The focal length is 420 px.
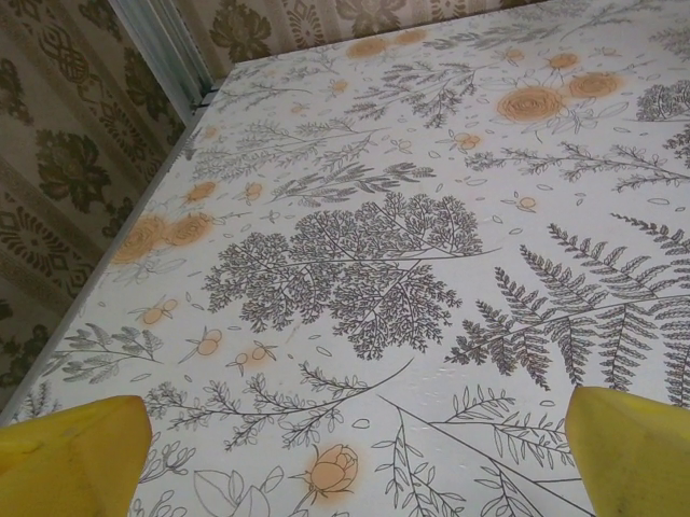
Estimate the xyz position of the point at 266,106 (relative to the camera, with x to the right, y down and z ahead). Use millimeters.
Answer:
(-72, -135, 370)

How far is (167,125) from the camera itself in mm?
462

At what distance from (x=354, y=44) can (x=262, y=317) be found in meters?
0.306

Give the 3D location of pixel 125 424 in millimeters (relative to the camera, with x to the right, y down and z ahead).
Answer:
(-46, 34, 86)

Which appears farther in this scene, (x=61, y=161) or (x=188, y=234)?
(x=61, y=161)

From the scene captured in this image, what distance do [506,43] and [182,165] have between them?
0.915 ft

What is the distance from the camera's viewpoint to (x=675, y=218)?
19.4 centimetres

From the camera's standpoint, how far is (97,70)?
0.376 meters

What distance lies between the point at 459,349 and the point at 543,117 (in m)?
0.170

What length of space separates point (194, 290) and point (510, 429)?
180 millimetres

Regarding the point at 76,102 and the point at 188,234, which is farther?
the point at 76,102

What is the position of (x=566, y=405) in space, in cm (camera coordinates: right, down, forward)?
(8.1, 5.4, 15.5)

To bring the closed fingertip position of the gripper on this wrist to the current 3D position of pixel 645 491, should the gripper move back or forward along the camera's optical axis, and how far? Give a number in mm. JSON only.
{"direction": "back", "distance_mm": 23}

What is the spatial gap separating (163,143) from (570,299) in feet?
1.403

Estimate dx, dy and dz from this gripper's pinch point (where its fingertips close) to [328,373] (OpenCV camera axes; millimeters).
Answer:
(-11, 17, 95)

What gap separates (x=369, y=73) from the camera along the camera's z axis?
359 mm

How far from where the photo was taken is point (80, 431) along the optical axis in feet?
0.243

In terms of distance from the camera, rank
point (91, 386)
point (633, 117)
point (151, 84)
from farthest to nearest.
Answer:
point (151, 84)
point (633, 117)
point (91, 386)

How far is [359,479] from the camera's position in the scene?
15.7 centimetres

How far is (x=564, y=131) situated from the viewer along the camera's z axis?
25.1cm

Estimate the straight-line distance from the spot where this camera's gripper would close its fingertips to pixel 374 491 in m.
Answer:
0.079

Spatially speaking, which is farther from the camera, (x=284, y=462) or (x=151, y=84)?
(x=151, y=84)

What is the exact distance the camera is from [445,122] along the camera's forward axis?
287mm

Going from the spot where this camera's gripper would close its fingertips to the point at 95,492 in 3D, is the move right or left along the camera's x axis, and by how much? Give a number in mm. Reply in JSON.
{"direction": "left", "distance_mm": 49}

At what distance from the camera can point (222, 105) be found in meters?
0.394

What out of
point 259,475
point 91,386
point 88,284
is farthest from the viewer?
point 88,284

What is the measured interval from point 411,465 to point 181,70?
0.452 meters
